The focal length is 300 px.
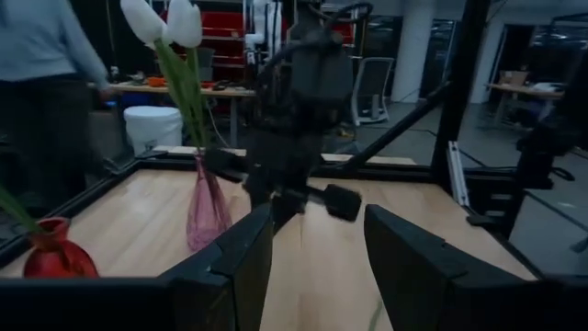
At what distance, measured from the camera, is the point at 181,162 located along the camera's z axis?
0.726 metres

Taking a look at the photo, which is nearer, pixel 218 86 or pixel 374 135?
pixel 218 86

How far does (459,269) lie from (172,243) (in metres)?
0.461

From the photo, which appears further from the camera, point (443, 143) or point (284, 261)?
point (443, 143)

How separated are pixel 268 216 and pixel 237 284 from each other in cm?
3.4

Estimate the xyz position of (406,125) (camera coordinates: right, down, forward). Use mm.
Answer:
(250, -96, 671)

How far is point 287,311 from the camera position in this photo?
1.131ft

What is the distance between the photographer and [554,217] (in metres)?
2.336

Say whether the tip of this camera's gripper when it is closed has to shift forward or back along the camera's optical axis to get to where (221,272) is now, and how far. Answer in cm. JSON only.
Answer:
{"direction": "back", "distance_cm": 5.0}

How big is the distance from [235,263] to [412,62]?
5493mm

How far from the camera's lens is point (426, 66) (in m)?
4.911

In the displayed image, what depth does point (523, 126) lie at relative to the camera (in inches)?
163.63

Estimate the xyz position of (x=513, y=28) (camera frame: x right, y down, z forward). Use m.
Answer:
(3.261, -2.100, 4.415)

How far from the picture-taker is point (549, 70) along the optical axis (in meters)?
4.226

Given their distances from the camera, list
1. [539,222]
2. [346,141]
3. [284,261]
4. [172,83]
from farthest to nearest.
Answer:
1. [346,141]
2. [539,222]
3. [284,261]
4. [172,83]

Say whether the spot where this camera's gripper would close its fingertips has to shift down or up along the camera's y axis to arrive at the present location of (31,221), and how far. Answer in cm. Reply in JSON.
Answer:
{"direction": "down", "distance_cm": 3.1}

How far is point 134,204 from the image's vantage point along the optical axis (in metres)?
0.556

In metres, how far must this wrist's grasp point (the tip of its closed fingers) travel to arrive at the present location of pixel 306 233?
0.397

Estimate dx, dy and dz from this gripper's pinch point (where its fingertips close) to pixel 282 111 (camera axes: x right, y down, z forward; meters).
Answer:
(-0.023, -0.074, 0.183)

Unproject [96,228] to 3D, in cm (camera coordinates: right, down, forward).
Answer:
(-32.2, 9.8, 47.8)

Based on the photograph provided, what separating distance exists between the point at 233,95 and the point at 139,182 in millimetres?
2153

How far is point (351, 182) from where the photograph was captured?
0.703 m

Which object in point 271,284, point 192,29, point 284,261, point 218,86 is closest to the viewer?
point 192,29

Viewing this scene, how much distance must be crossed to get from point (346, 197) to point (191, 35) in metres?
0.231

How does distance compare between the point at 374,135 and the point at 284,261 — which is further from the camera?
the point at 374,135

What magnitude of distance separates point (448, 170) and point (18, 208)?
735 millimetres

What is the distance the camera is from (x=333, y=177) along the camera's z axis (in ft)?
2.366
